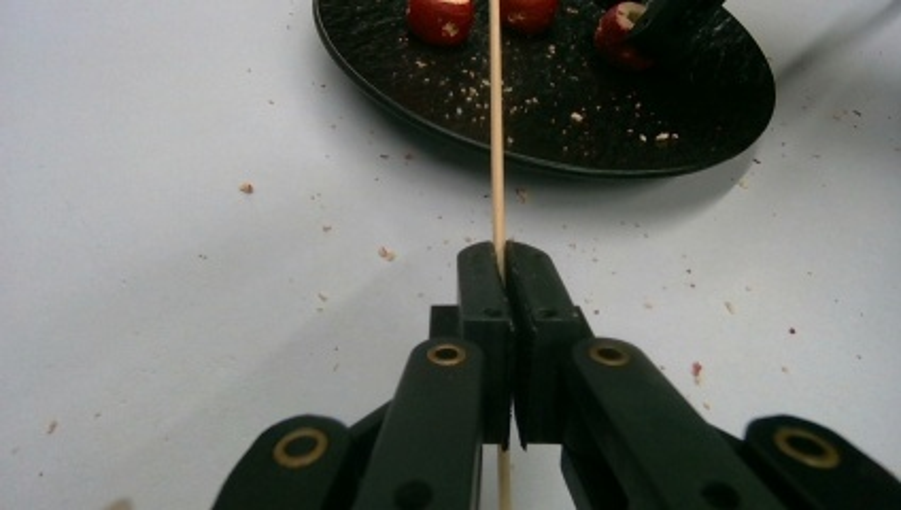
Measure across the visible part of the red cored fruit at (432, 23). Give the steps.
Real span ≈ 2.8 cm
Endpoints: (409, 23), (472, 23)
Apparent span = 472 − 409 = 63 px
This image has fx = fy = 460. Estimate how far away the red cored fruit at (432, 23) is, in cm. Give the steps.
Distance from the camera = focal length × real span / apparent span = 460 × 2.8 / 63 = 20.4 cm
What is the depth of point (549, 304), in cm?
7.9
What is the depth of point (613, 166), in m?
0.153
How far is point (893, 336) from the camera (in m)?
0.154
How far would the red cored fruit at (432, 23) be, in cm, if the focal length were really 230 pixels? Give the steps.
Distance from the camera = focal length × real span / apparent span = 230 × 2.8 / 63 = 10.2 cm
